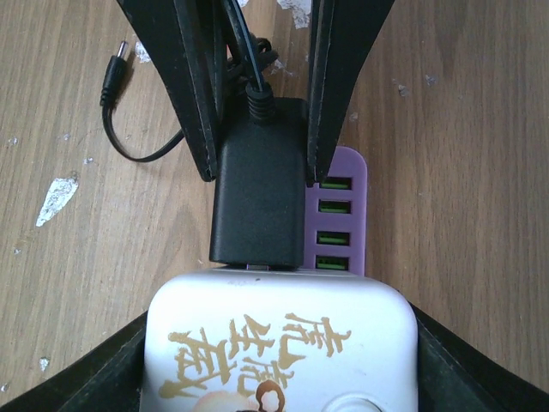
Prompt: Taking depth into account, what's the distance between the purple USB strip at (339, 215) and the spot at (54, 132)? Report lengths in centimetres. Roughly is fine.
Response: Approximately 15 cm

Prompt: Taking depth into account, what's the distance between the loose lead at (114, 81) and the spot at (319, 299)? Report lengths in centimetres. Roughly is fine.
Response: Approximately 16 cm

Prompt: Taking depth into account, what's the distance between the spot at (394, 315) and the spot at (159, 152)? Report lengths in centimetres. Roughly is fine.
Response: Approximately 14 cm

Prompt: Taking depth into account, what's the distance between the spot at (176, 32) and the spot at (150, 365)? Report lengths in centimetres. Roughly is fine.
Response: Approximately 7 cm

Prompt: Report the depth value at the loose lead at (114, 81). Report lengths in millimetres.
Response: Approximately 173 mm

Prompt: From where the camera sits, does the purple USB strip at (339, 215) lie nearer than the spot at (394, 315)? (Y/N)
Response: N

